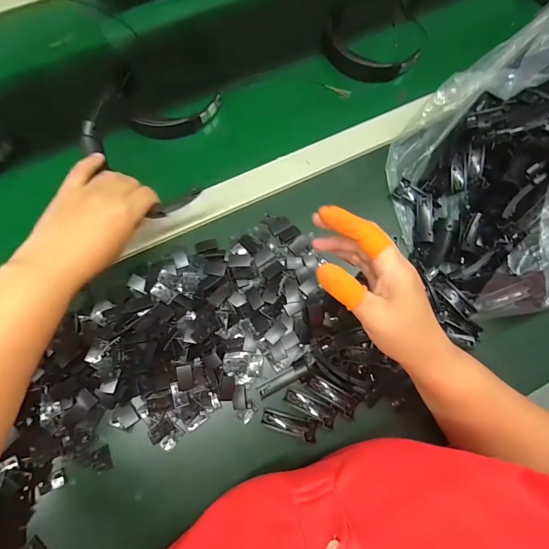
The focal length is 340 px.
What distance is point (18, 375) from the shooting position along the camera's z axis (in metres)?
0.258

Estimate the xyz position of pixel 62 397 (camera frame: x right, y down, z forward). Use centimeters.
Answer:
(-22.3, 12.9, 35.6)

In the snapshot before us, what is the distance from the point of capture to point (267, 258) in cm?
40.6

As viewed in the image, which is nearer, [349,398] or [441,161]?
[349,398]

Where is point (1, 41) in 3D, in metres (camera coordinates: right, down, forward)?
(-0.393, -0.336, 0.489)

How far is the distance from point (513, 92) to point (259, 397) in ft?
1.319

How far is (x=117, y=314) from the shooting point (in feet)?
1.234

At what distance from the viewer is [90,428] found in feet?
1.156

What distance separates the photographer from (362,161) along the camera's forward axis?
45.6 cm

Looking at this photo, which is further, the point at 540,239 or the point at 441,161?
the point at 441,161

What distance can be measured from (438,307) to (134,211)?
0.344 meters

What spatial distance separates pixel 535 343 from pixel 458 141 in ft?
1.067

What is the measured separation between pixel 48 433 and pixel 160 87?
1.867 ft

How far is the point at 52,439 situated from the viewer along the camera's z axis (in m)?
0.351

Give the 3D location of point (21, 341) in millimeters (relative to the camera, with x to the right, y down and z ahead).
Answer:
(-190, 50, 254)

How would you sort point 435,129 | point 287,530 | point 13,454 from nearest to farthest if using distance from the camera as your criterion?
1. point 287,530
2. point 13,454
3. point 435,129

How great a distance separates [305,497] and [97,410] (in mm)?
240

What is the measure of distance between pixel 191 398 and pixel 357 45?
0.525 meters

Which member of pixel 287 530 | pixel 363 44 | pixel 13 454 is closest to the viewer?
pixel 287 530

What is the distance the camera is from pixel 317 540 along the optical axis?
20.8 centimetres

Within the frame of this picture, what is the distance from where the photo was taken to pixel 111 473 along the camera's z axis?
34.4cm

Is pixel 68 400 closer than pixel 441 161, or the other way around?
pixel 68 400

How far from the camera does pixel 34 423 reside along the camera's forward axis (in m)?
0.350
